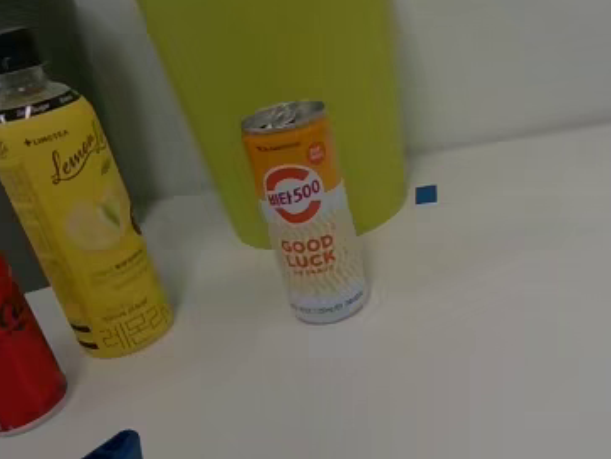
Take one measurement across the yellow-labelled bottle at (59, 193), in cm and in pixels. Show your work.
True span ≈ 6.4 cm
Edges: (17, 214), (117, 166)
Apparent span = sqrt((117 - 17)^2 + (214 - 166)^2) = 111 px
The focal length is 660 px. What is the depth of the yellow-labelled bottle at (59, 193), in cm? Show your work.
Distance from the camera = focal length * true span / apparent span = 660 * 6.4 / 111 = 38.1 cm
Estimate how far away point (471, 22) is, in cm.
61.6
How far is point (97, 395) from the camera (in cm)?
40.2
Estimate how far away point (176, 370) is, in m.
0.412
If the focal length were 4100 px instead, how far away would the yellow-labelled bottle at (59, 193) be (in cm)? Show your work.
Distance from the camera = focal length * true span / apparent span = 4100 * 6.4 / 111 = 236.4 cm
